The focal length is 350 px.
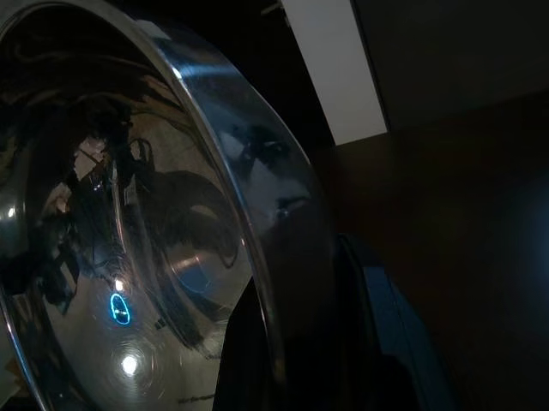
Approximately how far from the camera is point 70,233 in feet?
0.565

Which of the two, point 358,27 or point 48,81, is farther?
point 358,27

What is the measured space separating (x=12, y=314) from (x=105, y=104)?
0.119 m

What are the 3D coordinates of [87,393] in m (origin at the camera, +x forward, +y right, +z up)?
(0.175, -0.095, -0.097)

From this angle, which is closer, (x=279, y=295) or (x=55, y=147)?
(x=279, y=295)

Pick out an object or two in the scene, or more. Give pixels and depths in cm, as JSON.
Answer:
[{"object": "bowl", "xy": [145, 223], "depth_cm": 15.9}]

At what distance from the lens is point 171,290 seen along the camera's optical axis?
0.161m

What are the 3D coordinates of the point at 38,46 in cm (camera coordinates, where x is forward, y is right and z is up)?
(11.0, -7.5, 4.9)

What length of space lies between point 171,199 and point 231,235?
0.032 metres

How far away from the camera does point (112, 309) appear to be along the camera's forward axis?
0.570 feet

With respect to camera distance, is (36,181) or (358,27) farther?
(358,27)

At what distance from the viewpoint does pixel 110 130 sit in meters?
0.147

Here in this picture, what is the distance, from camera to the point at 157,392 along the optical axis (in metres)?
0.168

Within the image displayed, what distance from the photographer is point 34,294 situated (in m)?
0.175

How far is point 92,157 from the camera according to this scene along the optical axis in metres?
0.157

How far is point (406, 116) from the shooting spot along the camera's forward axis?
2.966 ft

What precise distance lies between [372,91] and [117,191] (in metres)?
0.844

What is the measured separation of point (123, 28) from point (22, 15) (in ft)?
0.150
